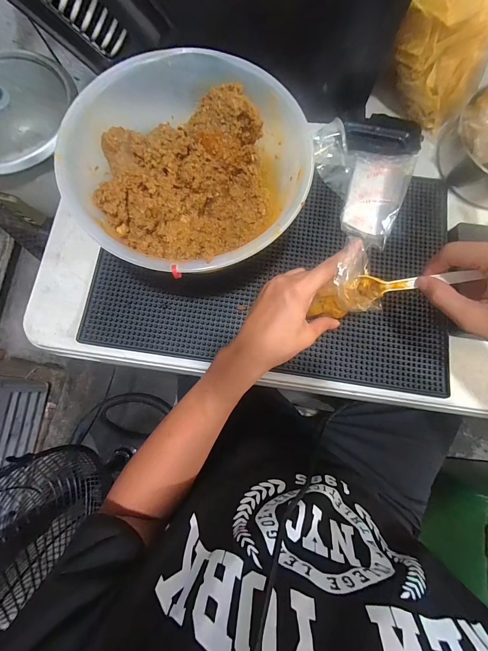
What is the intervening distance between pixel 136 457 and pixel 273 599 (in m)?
0.185

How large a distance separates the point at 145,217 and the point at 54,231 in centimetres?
14.9

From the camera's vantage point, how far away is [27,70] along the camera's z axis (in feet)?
1.894

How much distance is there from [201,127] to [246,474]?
416mm

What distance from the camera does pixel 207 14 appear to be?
33.6 centimetres

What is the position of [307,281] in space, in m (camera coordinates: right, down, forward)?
(0.062, -0.043, 0.281)

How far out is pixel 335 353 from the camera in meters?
0.347

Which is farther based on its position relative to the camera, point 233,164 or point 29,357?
point 29,357

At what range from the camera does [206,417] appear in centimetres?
29.2

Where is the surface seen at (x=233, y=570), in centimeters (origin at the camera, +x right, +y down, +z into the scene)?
(-0.8, 18.4, 21.6)

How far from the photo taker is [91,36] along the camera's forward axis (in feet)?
1.143

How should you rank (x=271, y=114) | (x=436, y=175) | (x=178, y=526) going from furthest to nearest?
(x=436, y=175) → (x=271, y=114) → (x=178, y=526)

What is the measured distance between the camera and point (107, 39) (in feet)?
1.128

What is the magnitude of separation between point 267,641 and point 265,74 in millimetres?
461

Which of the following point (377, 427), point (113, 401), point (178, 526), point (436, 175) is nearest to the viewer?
point (178, 526)

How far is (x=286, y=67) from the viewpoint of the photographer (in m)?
0.388

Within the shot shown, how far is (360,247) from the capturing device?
0.294 metres

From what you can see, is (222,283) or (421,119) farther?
(421,119)

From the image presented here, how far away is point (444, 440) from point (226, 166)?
0.587 metres

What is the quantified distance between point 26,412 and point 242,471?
915mm

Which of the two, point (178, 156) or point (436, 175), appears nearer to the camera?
point (178, 156)

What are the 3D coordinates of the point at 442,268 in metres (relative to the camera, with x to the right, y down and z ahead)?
(0.172, -0.049, 0.248)

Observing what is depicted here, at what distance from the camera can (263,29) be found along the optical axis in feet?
1.176
